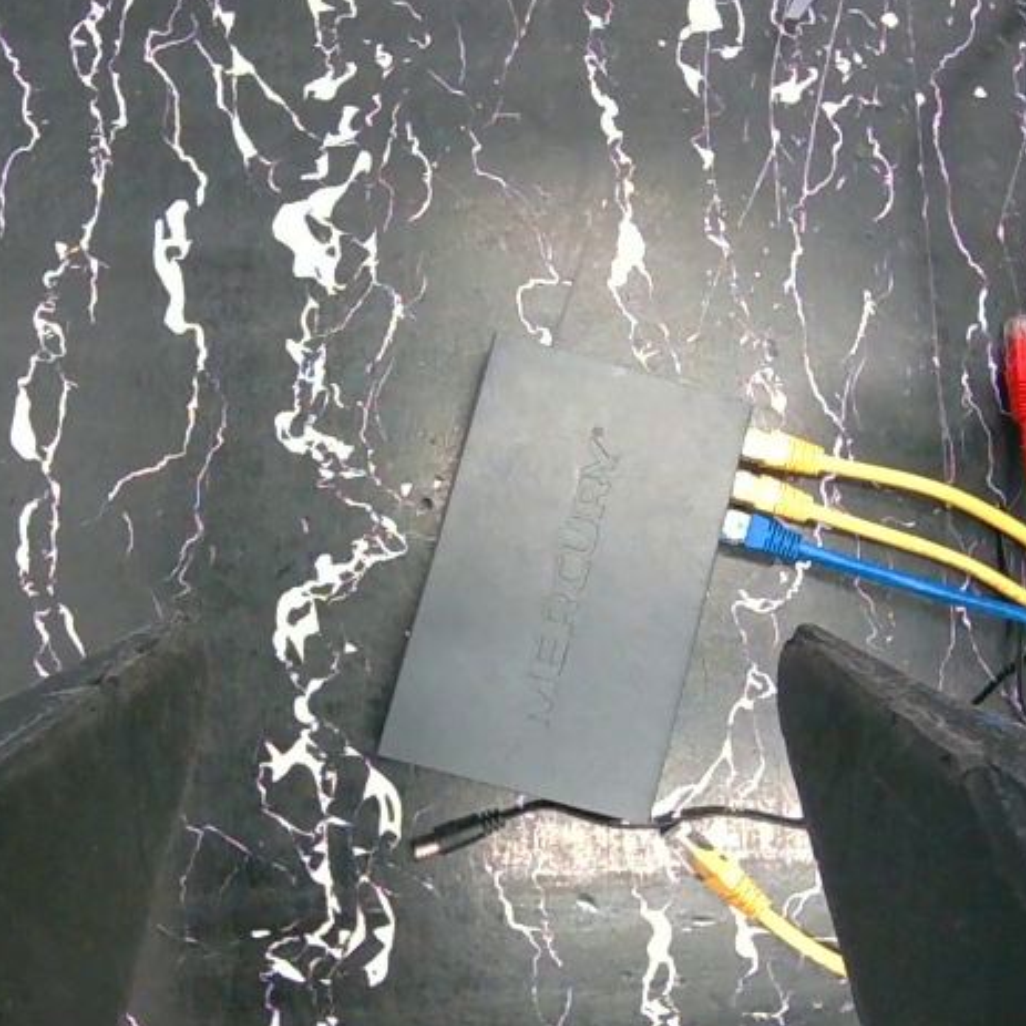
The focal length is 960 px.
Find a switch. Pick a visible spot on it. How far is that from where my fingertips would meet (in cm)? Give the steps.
Where the fingertips would meet: pixel (490, 640), depth ≈ 14.9 cm
Switch: pixel (572, 572), depth ≈ 34.4 cm
Forward = object depth − fingertip depth = 34.4 − 14.9 = 19.5 cm
Right of the fingertips ≈ 2.6 cm
Down from the fingertips ≈ -0.1 cm
Straight-line distance = √(forward² + right² + down²) = √(19.5² + 2.6² + (-0.1)²) = 19.7 cm
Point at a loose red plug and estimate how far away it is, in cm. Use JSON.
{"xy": [1024, 373], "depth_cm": 37.7}
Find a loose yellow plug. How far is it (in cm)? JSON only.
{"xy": [719, 871], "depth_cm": 34.9}
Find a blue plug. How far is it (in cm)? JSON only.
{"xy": [758, 535], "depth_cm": 35.9}
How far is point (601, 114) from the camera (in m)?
0.387
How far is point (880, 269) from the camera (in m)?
0.390
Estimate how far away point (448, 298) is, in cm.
37.5
